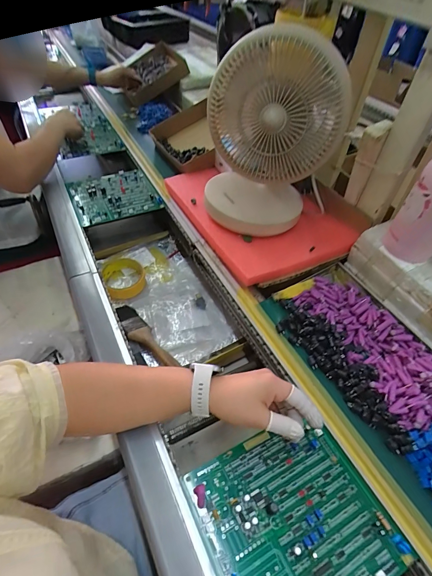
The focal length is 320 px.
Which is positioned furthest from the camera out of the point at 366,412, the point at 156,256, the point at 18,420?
the point at 156,256

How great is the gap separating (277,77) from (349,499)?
0.54 m

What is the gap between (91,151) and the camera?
2.606ft

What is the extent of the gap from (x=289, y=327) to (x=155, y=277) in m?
0.31

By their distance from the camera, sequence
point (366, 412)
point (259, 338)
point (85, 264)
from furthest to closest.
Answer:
point (85, 264) → point (259, 338) → point (366, 412)

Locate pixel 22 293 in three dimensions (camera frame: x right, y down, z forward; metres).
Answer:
(-0.477, 0.012, 0.784)

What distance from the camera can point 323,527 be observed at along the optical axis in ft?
1.10

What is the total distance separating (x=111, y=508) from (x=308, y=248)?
0.52m

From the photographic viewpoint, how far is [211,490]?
35.7cm

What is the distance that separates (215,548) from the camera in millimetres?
323

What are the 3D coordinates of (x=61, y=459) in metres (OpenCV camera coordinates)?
(-0.270, 0.299, 0.554)

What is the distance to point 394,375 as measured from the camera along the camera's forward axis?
1.434ft

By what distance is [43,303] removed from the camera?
77.2 centimetres

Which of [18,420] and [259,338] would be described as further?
[259,338]

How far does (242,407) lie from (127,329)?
0.921 ft

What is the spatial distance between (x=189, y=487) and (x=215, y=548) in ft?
0.20

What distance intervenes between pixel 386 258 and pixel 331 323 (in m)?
0.16

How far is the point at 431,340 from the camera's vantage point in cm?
50.1

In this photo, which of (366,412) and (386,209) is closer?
(366,412)

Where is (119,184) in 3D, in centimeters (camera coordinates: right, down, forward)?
(-22.0, -23.6, 72.4)

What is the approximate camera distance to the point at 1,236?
2.636ft

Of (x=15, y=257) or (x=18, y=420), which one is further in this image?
(x=15, y=257)

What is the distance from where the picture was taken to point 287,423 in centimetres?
34.0
